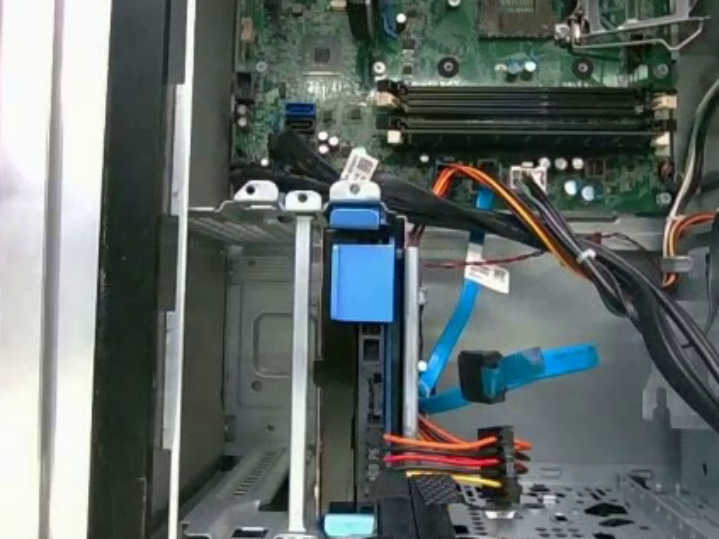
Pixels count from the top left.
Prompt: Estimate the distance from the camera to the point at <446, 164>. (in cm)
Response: It's roughly 34.8 centimeters from the lens.

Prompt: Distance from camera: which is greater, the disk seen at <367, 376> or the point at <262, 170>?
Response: It would be the point at <262, 170>.

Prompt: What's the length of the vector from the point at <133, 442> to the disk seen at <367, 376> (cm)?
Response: Around 7.9 centimeters.

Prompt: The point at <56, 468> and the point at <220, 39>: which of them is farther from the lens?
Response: It would be the point at <56, 468>.

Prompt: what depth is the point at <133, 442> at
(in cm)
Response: I'd say 21.5 centimeters.

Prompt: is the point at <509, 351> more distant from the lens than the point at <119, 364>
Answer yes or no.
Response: yes

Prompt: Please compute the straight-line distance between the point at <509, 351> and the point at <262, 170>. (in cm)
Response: It's about 17.2 centimeters.

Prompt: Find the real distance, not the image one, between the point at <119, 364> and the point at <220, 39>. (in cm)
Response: About 19.4 centimeters.

